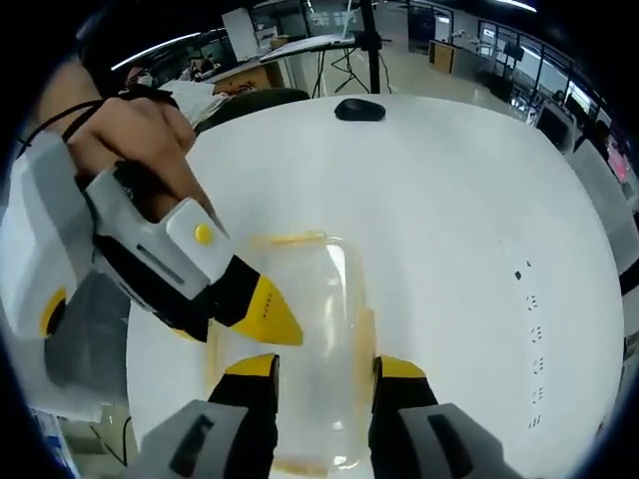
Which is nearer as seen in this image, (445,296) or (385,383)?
(385,383)

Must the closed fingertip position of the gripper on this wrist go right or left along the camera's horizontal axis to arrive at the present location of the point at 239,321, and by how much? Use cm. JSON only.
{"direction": "left", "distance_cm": 4.8}

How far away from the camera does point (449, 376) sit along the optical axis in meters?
0.154

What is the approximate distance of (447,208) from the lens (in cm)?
23.5

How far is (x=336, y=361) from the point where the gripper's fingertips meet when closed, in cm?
7.2

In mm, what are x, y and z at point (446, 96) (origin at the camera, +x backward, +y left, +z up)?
(-1753, -1622, 2055)

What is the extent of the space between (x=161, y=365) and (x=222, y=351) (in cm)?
11.8

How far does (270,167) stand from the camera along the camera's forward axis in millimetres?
316

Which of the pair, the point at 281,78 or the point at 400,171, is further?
the point at 281,78

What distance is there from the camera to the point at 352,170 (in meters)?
0.284

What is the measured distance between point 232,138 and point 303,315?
425 millimetres

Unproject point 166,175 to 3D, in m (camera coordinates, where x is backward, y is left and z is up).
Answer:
(-0.064, 0.063, 0.033)

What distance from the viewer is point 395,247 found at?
22.3 centimetres

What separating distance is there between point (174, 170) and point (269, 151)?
0.314 metres

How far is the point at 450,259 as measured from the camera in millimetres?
206

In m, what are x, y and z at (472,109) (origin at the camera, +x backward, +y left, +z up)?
(-0.356, -0.417, 0.402)

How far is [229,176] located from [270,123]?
178 mm

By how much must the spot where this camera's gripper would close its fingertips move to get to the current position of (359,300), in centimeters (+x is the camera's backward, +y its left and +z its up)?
(-7.7, -2.7, 0.9)

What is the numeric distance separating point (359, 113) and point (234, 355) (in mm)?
443

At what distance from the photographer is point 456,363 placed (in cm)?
15.8

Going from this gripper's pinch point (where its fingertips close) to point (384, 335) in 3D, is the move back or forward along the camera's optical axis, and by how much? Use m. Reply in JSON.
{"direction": "forward", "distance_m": 0.058}

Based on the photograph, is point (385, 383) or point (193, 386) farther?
point (193, 386)

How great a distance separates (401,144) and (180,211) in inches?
13.71

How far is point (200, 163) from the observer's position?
376mm

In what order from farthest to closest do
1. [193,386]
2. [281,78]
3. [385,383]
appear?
1. [281,78]
2. [193,386]
3. [385,383]

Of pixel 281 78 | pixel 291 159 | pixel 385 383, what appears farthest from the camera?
pixel 281 78

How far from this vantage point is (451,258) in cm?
20.6
